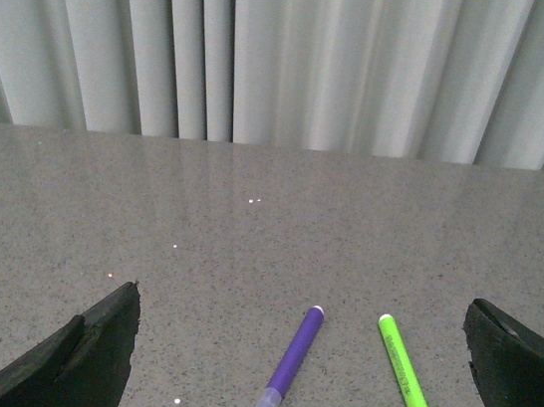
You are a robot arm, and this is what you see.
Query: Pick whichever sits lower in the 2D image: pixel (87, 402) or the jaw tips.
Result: pixel (87, 402)
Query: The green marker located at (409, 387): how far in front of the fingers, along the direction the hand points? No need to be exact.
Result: roughly 13 centimeters
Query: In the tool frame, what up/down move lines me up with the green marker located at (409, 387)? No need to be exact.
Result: down 21 centimeters
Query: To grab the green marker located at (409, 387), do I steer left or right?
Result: right
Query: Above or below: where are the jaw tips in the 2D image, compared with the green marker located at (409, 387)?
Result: above
